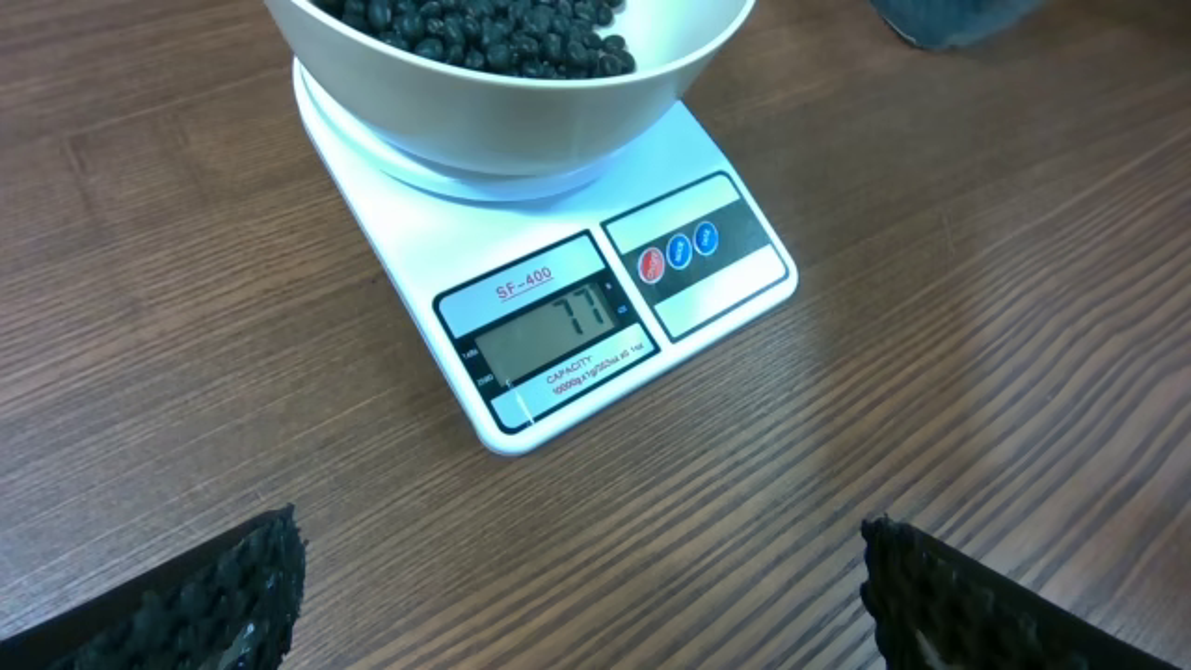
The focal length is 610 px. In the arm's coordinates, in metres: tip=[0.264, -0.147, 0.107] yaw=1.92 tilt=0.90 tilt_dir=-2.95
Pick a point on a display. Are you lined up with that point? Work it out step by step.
Display: at (568, 319)
Spot straight below the gripper: (523, 581)
Error right in the picture: about 0.009 m
Error up in the picture: about 0.089 m
Picture right, in the arm's axes = (cos(yaw), sin(yaw)) = (cos(1.92), sin(1.92)) = (-0.342, 0.940)
Picture up, in the arm's axes = (-sin(yaw), cos(yaw)) = (-0.940, -0.342)
Move = error right * picture right + error up * picture up = 0.009 * (-0.342, 0.940) + 0.089 * (-0.940, -0.342) = (-0.087, -0.022) m
Target = tip + move = (0.264, -0.147) + (-0.087, -0.022) = (0.177, -0.169) m
Distance to move = sqrt((-0.087)^2 + (-0.022)^2) = 0.090 m
Lined up (within 0.02 m)? 0.090 >= 0.02, so no
